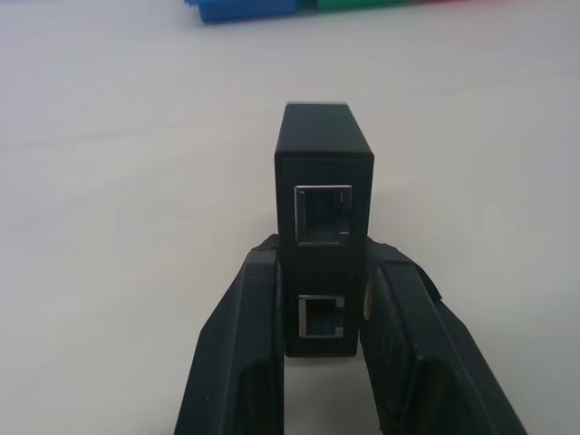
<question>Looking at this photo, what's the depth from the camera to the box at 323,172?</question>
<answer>75 millimeters from the camera.</answer>
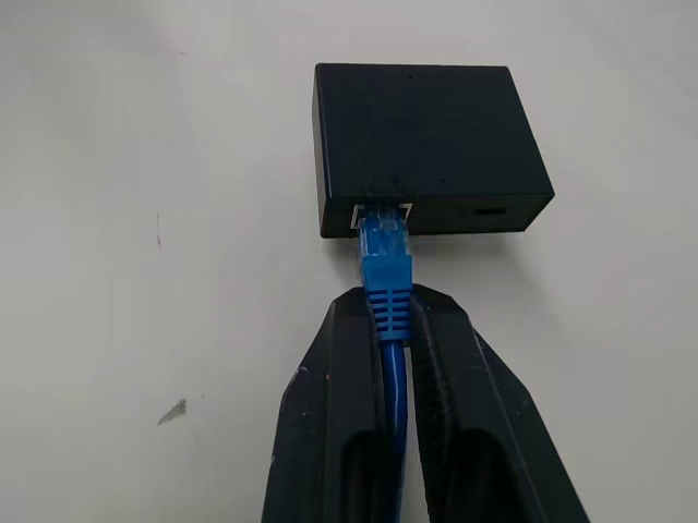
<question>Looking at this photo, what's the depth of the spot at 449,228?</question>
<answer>107 millimeters from the camera.</answer>
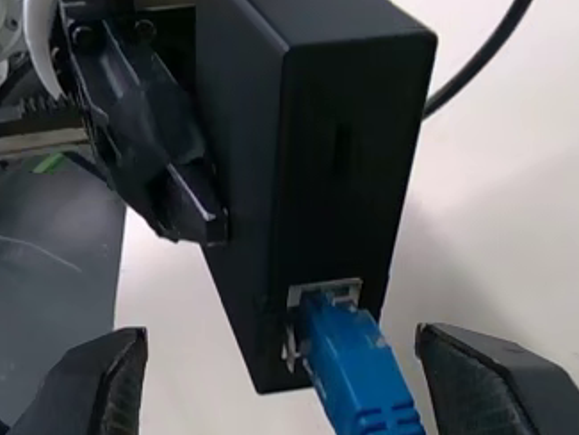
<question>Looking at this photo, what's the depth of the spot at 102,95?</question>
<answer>142 millimeters from the camera.</answer>
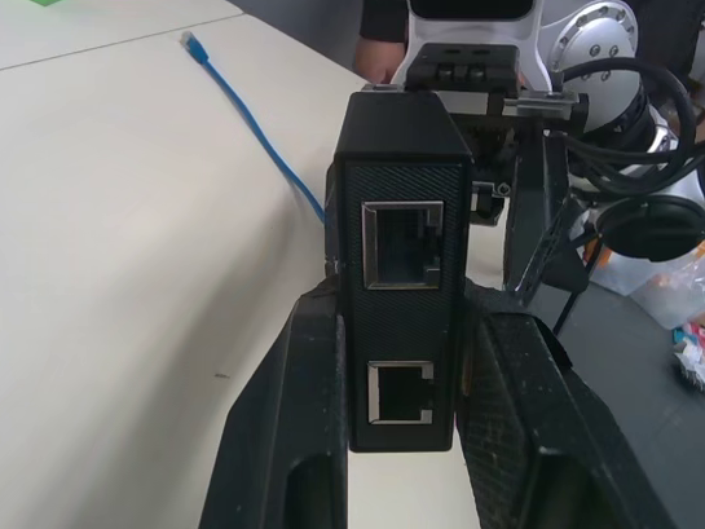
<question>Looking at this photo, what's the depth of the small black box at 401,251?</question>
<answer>81 millimeters from the camera.</answer>
